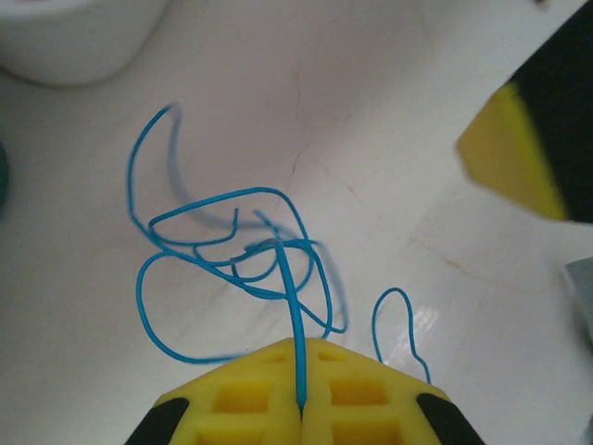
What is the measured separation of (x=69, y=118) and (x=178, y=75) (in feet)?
0.197

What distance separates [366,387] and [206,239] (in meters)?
0.130

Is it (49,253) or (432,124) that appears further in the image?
(432,124)

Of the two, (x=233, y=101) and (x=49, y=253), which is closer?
(x=49, y=253)

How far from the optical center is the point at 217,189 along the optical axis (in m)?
0.191

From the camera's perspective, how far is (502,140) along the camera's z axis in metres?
0.088

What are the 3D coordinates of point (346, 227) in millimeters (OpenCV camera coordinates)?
(28, 3, 203)

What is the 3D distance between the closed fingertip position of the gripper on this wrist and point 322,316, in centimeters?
9.7

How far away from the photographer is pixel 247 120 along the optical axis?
20.4cm

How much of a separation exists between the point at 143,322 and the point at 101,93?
0.119m

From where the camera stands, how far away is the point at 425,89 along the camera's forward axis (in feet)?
0.779

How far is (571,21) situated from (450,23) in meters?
0.220

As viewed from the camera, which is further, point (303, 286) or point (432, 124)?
point (432, 124)

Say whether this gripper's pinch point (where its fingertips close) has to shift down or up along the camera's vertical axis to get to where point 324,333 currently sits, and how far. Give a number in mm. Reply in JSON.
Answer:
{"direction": "down", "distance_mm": 22}

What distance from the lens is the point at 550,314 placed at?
0.220m

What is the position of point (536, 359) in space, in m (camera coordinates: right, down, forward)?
(0.140, 0.080, 0.210)

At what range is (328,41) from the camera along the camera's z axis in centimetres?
22.9

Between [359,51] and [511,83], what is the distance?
0.171 m

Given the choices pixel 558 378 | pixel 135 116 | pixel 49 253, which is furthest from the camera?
pixel 558 378

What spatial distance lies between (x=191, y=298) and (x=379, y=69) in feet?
0.588

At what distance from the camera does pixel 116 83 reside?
19.1 cm

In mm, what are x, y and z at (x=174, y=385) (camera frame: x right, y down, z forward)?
(-56, 75, 166)

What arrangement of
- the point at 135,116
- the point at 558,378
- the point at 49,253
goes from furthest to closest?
the point at 558,378 → the point at 135,116 → the point at 49,253

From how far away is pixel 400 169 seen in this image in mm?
219

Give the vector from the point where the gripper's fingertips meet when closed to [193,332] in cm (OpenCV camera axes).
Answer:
(-5.1, 1.8, 7.9)

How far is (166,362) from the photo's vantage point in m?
0.167

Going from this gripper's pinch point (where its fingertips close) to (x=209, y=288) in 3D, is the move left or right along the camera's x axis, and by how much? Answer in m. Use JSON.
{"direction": "left", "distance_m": 0.044}
